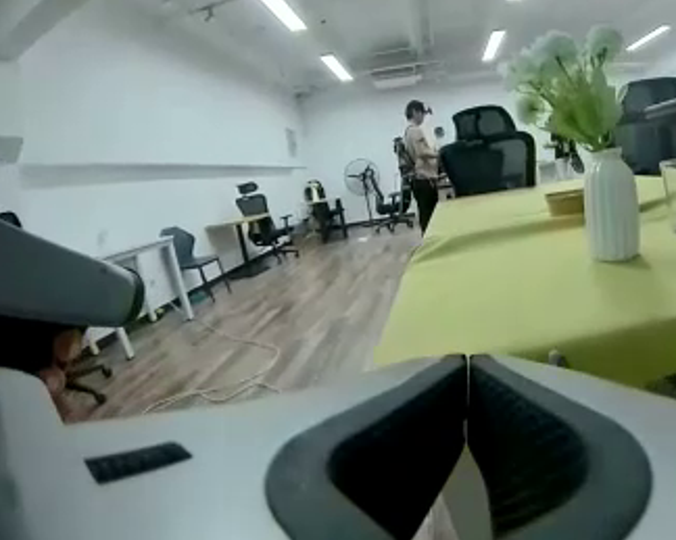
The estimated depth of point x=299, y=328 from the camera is 2.47 m.
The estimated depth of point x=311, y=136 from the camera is 6.26 m.
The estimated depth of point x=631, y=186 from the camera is 0.22 m.
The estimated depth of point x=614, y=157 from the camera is 0.22 m.
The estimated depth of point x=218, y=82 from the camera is 4.36 m.
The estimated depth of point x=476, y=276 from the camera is 0.34 m.
